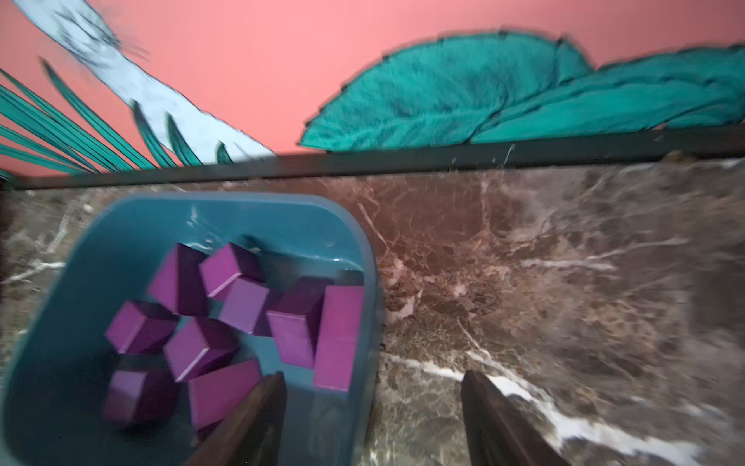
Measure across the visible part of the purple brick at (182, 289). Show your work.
Actual span ≈ 5.3 cm
Opposite edges: (173, 312), (199, 251)
Apparent span = √((199 - 173)² + (312 - 251)²) = 66 px
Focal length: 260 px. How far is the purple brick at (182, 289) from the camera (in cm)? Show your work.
Distance = focal length × actual span / apparent span = 260 × 5.3 / 66 = 20.9 cm
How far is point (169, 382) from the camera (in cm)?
19.9
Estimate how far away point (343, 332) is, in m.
0.167
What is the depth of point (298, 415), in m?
0.171
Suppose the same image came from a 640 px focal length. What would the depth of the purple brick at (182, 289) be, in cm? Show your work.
Distance = focal length × actual span / apparent span = 640 × 5.3 / 66 = 51.4 cm
